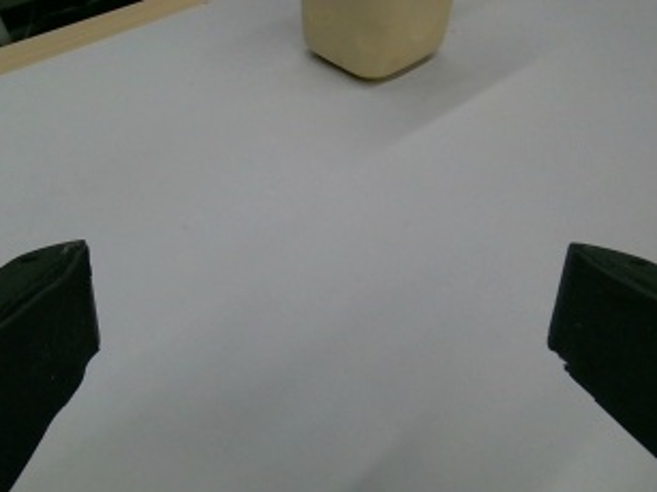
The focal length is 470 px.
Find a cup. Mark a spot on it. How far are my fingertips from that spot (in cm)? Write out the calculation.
Where the fingertips would meet: pixel (333, 283), depth ≈ 11.2 cm
Cup: pixel (379, 37), depth ≈ 28.2 cm
Ahead = object depth - fingertip depth = 28.2 - 11.2 = 17.0 cm
Right of the fingertips ≈ 4.5 cm
Down from the fingertips ≈ -14.0 cm
Straight-line distance = sqrt(ahead^2 + right^2 + down^2) = sqrt(17.0^2 + 4.5^2 + (-14.0)^2) = 22.5 cm
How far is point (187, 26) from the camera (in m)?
0.379
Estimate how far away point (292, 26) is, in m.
0.371
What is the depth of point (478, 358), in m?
0.178
